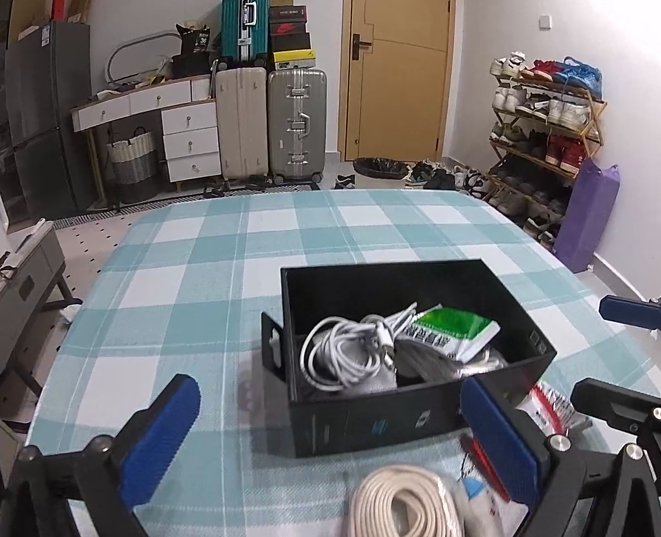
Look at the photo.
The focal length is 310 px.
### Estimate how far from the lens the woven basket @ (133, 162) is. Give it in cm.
156.5 cm.

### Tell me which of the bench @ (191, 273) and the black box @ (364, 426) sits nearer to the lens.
The black box.

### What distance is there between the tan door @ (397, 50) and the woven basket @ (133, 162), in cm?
202.2 cm.

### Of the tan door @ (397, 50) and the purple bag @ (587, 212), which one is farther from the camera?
The tan door.

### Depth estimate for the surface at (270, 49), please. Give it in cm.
152.5 cm.

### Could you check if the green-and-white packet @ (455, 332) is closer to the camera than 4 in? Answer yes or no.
No.

